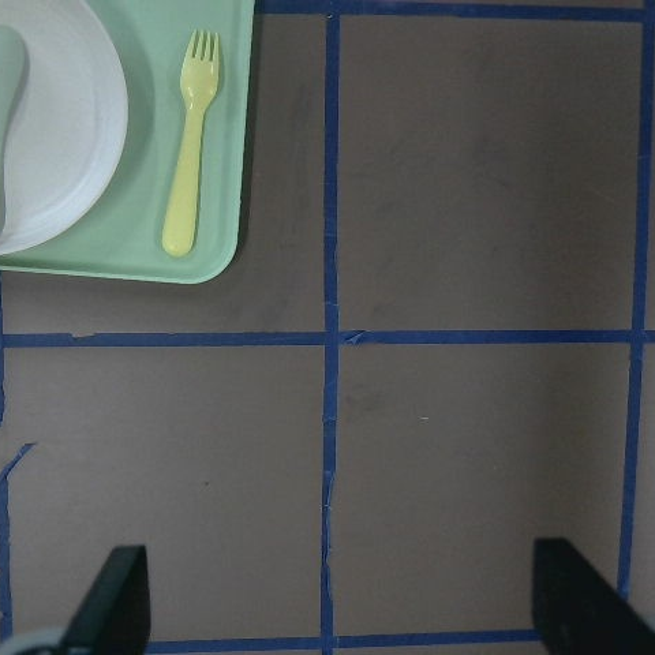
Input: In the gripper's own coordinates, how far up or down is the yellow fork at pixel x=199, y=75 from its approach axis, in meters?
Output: 0.206 up
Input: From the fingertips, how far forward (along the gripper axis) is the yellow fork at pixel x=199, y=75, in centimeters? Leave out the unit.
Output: 30.8
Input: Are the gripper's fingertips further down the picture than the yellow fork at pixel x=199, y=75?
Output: yes
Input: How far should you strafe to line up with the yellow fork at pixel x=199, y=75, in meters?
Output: 0.078 left
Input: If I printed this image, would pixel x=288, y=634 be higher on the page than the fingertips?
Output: no
